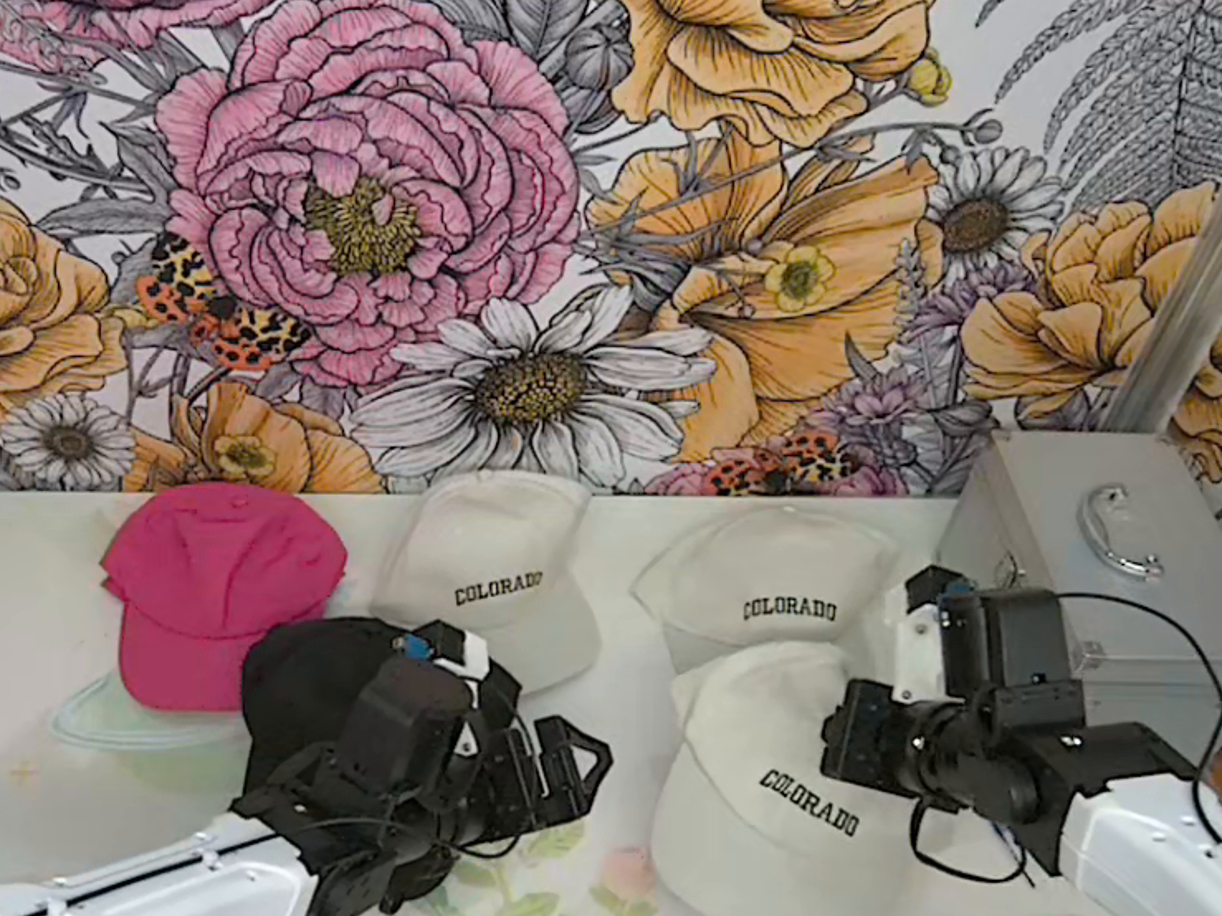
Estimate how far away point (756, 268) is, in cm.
108.0
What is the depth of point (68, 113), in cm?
96.6
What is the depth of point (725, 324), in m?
1.12
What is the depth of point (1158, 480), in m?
1.05
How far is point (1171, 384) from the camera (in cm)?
113.1
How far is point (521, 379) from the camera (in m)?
1.17
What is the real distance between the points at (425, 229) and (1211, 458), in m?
0.71
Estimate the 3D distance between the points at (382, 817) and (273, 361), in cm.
58.3
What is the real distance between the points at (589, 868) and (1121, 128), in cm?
71.3
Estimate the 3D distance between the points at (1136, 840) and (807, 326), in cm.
65.8
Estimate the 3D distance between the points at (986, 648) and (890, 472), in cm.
60.7
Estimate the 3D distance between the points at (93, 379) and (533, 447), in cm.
42.2
